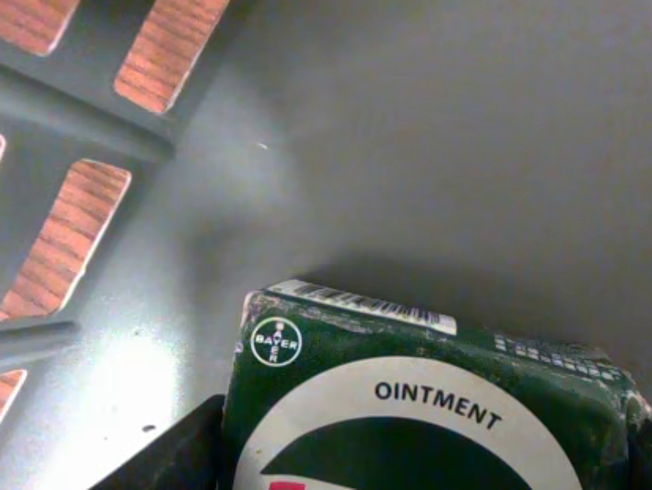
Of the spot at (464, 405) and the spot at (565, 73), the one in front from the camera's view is the spot at (464, 405).
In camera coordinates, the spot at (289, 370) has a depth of 7 cm.
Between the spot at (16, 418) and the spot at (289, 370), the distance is 6 cm.
